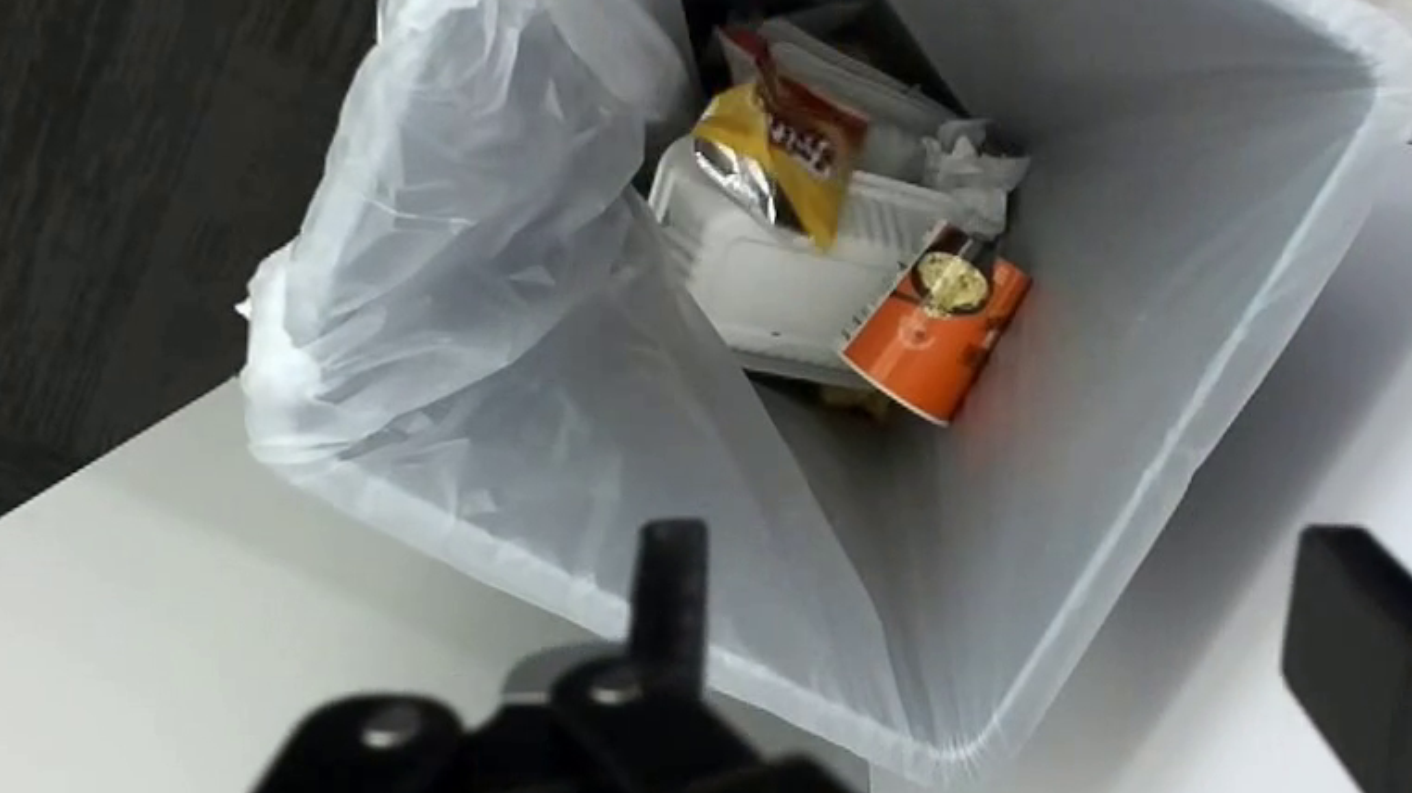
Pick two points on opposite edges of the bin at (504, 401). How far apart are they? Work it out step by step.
Physical size ≈ 37.9 cm
Opposite edges: (380, 10), (1236, 412)
Size in the image = sqrt((1236 - 380)^2 + (412 - 10)^2) = 946 px
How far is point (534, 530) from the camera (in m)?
0.593
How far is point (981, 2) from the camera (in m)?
0.702
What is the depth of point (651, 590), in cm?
14.4
